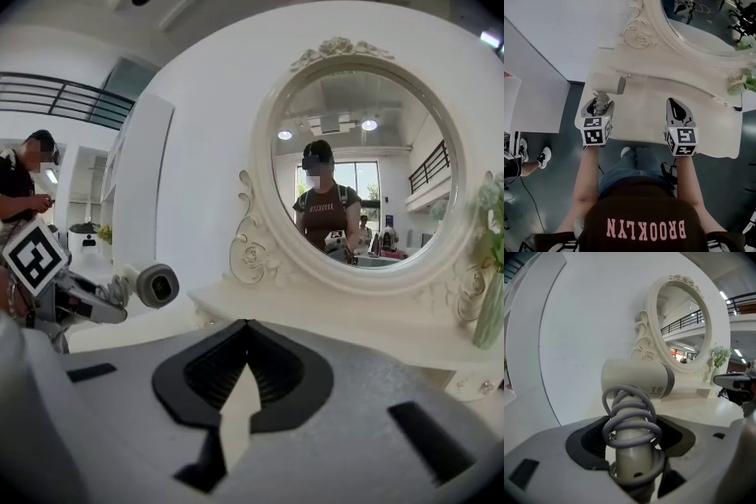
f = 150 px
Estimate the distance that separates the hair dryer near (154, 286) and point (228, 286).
roughly 22.7 cm
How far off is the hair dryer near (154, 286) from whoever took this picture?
roughly 20.3 cm
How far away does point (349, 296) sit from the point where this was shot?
roughly 26.3 cm
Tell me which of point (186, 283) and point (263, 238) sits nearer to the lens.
point (263, 238)
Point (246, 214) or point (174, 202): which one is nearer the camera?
point (246, 214)
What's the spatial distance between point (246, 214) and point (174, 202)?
roughly 49.3 cm
